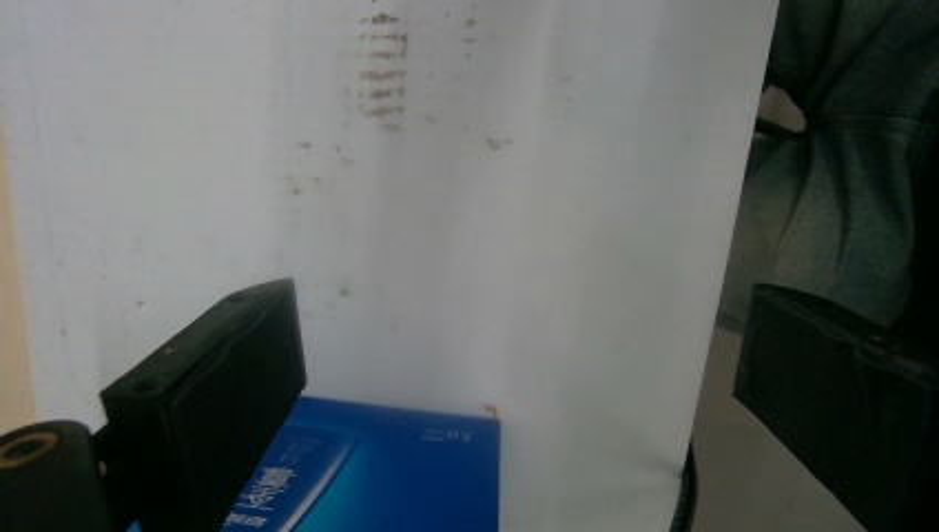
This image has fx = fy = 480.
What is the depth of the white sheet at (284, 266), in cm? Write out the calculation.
Real size: about 49.9 cm
Edge pixels: (23, 266), (725, 266)
Size in the image = 725 - 23 = 702 px
Depth = focal length * real size / size in the image = 480 * 49.9 / 702 = 34.1 cm
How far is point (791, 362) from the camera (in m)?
0.08
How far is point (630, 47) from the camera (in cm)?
29.6
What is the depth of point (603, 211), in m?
0.32
